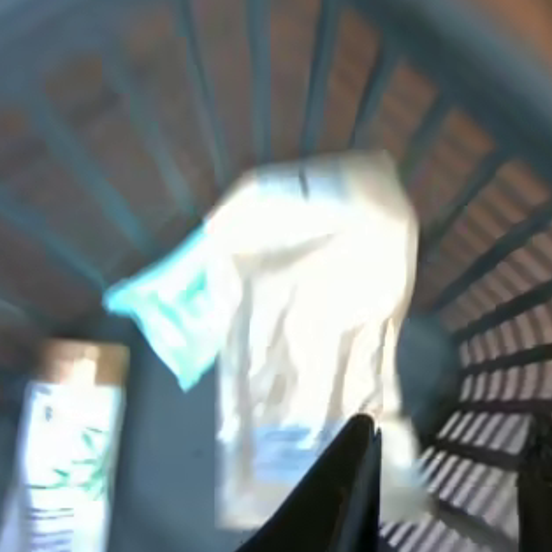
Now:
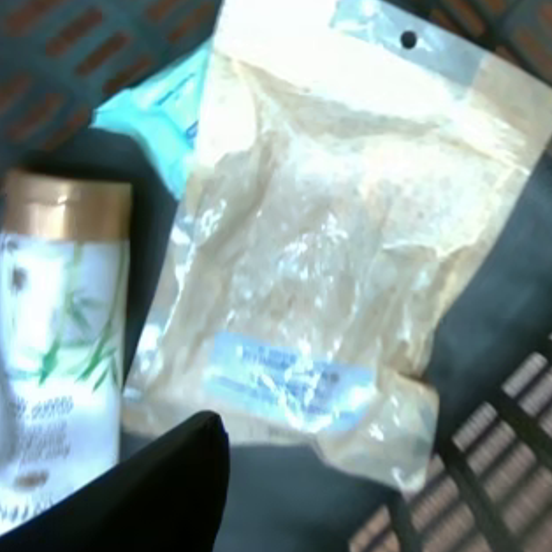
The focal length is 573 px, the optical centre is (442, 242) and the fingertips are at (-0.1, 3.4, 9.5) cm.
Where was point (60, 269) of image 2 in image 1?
[79, 406]
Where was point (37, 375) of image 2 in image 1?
[54, 488]
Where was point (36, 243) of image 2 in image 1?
[63, 387]
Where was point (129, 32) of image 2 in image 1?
[129, 235]
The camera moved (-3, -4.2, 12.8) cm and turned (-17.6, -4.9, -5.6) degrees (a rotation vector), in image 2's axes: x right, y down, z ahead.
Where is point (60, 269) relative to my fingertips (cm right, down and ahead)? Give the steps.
Same point in image 1: (79, 406)
Lens distortion: small
Corrected for the turn = (79, 406) rotated by (17.6, 4.9, 5.6) degrees = (149, 192)
Parallax in x = 149 − 60 = 89 px
Pixels from centre = 149 − 442 = -293 px
Depth = (focal length × move right − pixels from centre × move ahead) / parallax = (573 × (-3) − (-293) × 12.8) / 89 = (-1719 − (-3750.4)) / 89 = 2031.4 / 89 = 22.8 cm
Right of the camera ≈ -15.4 cm
Down from the camera ≈ 1.1 cm
Offset = (right, down, depth) − fingertips = (-15.4, 1.1, 22.8) − (-0.1, 3.4, 9.5) = (-15.3, -2.3, 13.3) cm
Between the fingers? no
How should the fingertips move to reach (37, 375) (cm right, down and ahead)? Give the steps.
Same point in image 1: (54, 488)
Lens distortion: small
Corrected for the turn = (54, 488) rotated by (17.6, 4.9, 5.6) degrees = (133, 260)
Parallax in y = 260 − 375 = -115 px
Pixels from centre = 260 − 242 = 18 px
Depth = (focal length × move down − pixels from centre × move ahead) / parallax = (573 × (-4.2) − 18 × 12.8) / (-115) = (-2406.6 − 230.4) / (-115) = -2637 / (-115) = 22.9 cm
Right of the camera ≈ -16.4 cm
Down from the camera ≈ 5.4 cm
Offset = (right, down, depth) − fingertips = (-16.4, 5.4, 22.9) − (-0.1, 3.4, 9.5) = (-16.3, 2.0, 13.4) cm
Between the fingers? no
